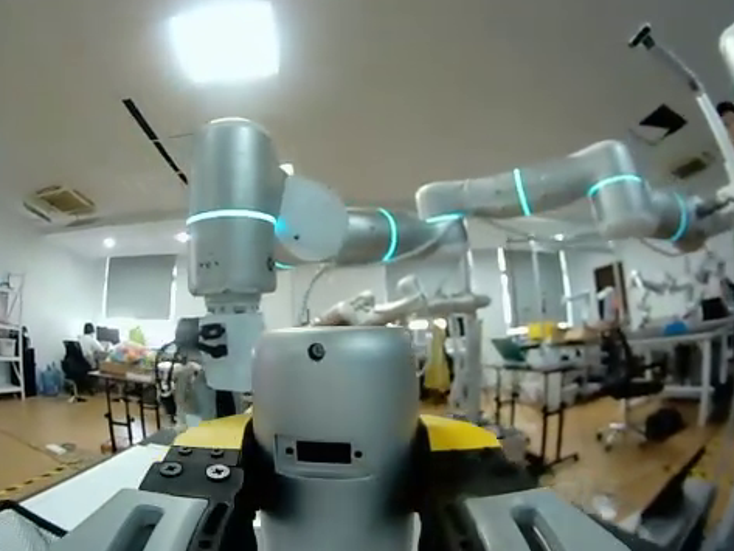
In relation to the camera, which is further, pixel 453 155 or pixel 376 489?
pixel 453 155

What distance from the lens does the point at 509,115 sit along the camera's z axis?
2.35 m

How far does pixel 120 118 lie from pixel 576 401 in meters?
5.36

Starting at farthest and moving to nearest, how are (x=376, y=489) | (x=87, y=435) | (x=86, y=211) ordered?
1. (x=86, y=211)
2. (x=87, y=435)
3. (x=376, y=489)

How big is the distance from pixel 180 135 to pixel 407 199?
2.67 meters

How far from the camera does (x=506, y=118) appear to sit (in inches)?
94.55

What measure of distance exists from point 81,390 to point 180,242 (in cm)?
283.6

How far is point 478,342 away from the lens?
2206mm

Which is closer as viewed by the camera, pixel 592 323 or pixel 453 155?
pixel 453 155

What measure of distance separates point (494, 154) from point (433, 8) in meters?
1.82

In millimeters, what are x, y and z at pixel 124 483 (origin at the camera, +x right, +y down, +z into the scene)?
(-338, 300, 302)

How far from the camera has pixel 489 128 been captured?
254.7cm

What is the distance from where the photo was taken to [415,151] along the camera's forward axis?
2933mm

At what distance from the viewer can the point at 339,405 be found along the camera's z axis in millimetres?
76

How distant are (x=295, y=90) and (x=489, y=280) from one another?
14.790 ft

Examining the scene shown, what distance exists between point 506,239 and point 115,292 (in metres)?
6.42

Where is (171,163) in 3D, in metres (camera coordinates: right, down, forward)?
(-1.850, -1.083, 2.615)

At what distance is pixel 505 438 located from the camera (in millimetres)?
1717

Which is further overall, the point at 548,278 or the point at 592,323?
the point at 548,278

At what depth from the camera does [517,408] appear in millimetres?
3213

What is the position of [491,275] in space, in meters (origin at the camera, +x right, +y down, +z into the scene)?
(2.166, -0.001, 5.456)

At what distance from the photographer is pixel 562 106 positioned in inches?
83.72

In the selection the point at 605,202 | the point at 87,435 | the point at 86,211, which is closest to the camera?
the point at 605,202
